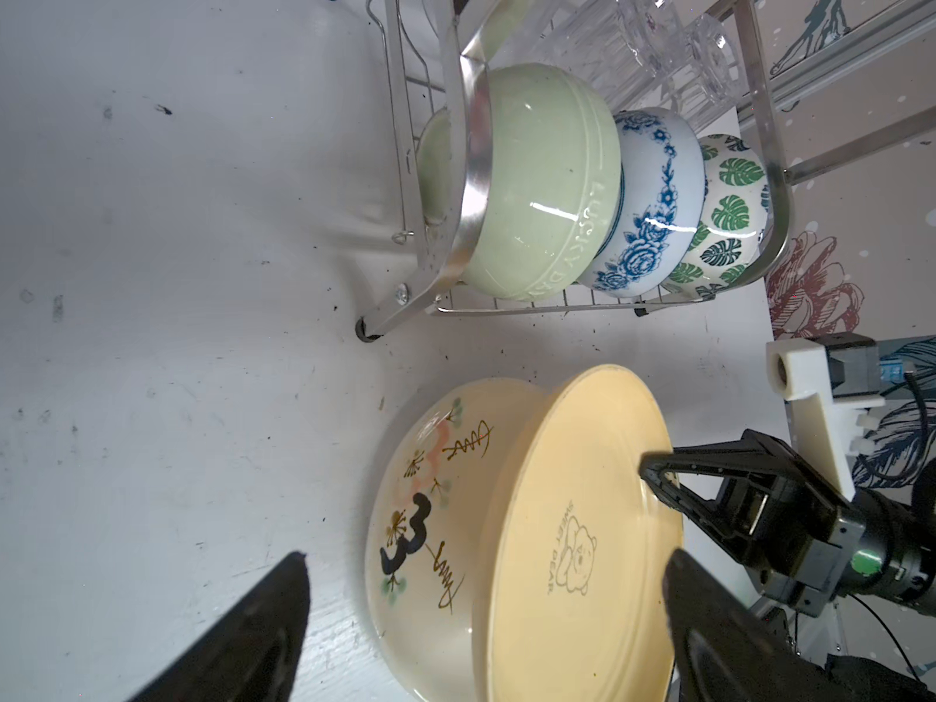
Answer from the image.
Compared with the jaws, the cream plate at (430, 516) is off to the left.
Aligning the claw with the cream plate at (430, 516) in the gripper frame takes 33mm to the left and 123mm down.
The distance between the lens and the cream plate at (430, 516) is 257mm.
